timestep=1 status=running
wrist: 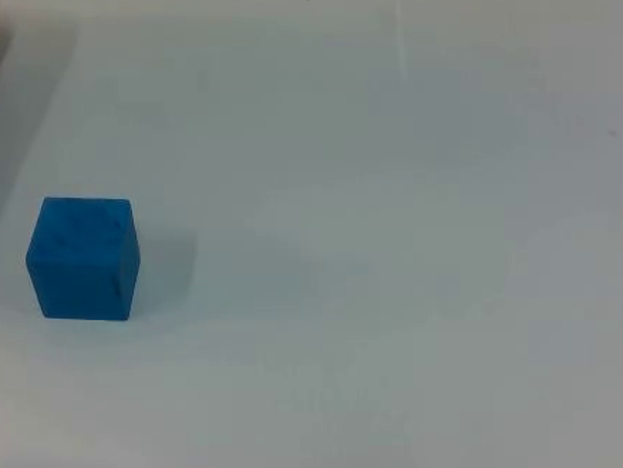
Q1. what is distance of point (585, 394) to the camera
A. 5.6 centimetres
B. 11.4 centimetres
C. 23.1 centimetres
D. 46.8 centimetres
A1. D

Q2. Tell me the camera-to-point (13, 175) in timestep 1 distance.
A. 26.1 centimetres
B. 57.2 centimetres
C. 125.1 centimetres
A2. B

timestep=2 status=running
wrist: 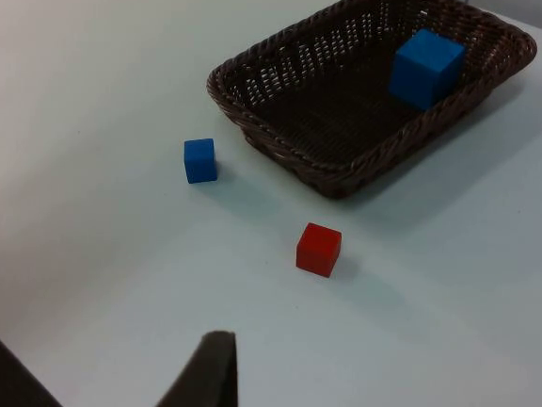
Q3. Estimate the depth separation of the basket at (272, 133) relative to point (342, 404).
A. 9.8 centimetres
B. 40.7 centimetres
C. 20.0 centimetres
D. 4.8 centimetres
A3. A

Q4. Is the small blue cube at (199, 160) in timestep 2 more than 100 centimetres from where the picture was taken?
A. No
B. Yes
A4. A

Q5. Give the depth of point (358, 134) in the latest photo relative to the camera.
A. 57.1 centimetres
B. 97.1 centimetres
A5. A

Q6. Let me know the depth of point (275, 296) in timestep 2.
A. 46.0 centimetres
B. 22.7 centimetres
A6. A

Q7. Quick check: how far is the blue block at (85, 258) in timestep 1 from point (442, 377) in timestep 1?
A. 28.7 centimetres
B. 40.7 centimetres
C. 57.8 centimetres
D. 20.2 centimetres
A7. D

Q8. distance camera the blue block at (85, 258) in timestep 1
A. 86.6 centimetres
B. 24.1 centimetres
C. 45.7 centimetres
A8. C

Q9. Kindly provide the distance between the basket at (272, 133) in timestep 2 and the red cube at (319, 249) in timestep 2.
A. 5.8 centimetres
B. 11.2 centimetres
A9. B

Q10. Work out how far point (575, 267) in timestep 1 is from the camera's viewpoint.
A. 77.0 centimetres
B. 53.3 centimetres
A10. B

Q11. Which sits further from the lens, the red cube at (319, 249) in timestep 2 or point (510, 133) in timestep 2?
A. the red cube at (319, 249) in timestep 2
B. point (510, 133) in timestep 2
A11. B

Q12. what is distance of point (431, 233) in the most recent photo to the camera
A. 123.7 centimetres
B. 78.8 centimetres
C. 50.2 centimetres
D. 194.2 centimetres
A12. C

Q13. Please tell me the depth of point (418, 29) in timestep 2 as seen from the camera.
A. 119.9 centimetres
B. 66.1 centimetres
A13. B

